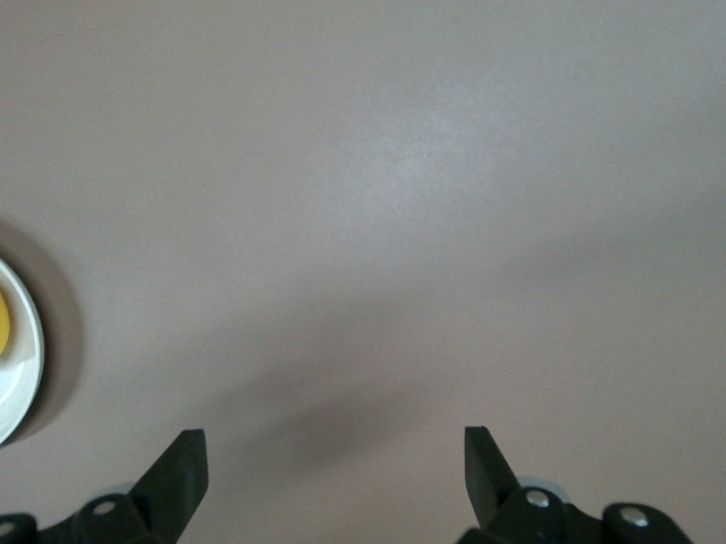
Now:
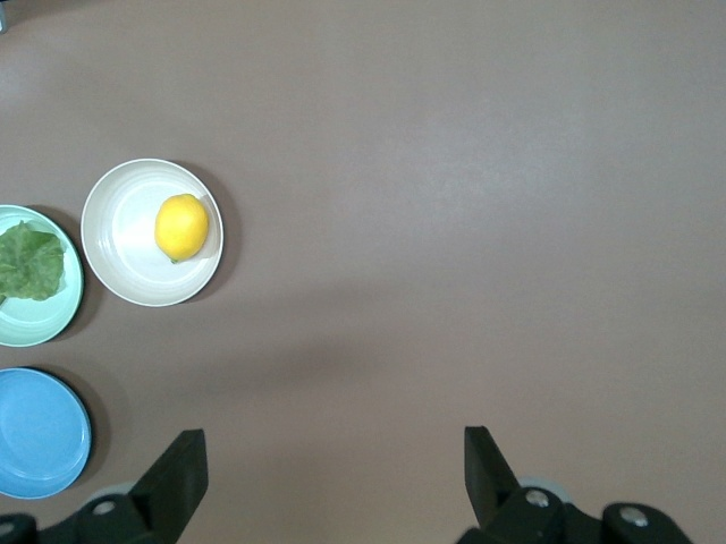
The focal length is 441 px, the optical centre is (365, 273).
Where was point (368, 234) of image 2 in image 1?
[272, 248]
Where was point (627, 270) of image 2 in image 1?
[705, 182]
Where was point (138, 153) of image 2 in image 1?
out of view
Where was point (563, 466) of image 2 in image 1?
[697, 524]
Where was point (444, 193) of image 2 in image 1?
[375, 145]
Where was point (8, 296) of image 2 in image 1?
out of view
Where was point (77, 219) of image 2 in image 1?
out of view
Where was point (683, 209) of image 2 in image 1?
out of view
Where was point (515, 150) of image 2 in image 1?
[469, 41]
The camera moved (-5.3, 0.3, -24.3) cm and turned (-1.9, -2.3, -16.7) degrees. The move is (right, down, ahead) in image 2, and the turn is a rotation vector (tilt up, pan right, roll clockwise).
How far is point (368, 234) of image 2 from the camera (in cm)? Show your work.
In image 1: (272, 248)
Lens distortion: small
Corrected for the turn = (272, 248) rotated by (1.9, 2.3, 16.7) degrees = (303, 211)
Parallax in x = 303 - 368 = -65 px
Pixels from centre = 303 - 365 = -62 px
Depth = (focal length · move right - pixels from centre · move ahead) / parallax = (441 · (-5.3) - (-62) · (-24.3)) / (-65) = (-2337.3 - 1506.6) / (-65) = -3843.9 / (-65) = 59.1 cm
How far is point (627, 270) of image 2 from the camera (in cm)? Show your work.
In image 1: (705, 182)
Lens distortion: small
Corrected for the turn = (705, 182) rotated by (1.9, 2.3, 16.7) degrees = (750, 272)
Parallax in x = 750 - 627 = 123 px
Pixels from centre = 750 - 365 = 385 px
Depth = (focal length · move right - pixels from centre · move ahead) / parallax = (441 · (-5.3) - 385 · (-24.3)) / 123 = (-2337.3 - (-9355.5)) / 123 = 7018.2 / 123 = 57.1 cm
